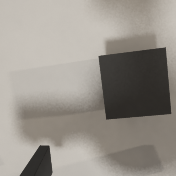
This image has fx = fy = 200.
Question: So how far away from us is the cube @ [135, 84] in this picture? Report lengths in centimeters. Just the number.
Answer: 9.4

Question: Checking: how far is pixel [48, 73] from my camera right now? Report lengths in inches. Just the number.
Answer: 5.3

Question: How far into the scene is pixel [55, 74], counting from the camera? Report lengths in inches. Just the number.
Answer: 5.3

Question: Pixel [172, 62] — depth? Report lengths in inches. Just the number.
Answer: 4.7

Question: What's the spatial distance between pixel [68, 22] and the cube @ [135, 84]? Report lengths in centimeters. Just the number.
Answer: 6.2

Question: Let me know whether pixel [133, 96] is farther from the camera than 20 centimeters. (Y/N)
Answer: N

